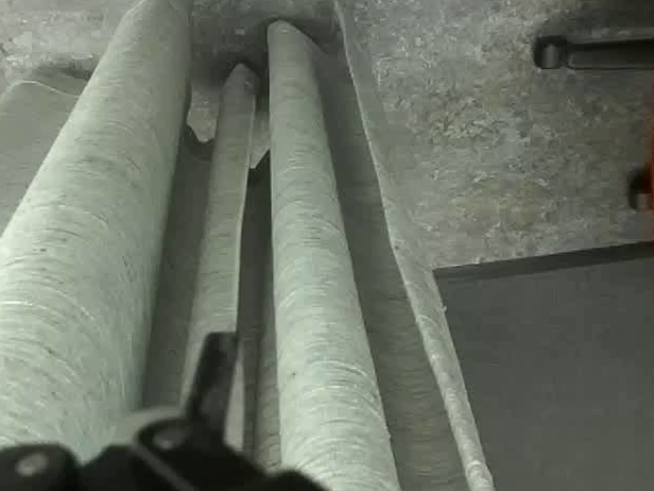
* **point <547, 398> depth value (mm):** 1631
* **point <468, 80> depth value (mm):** 1358
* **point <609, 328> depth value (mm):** 1576
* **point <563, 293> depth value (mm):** 1547
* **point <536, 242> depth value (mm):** 1536
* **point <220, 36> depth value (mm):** 1294
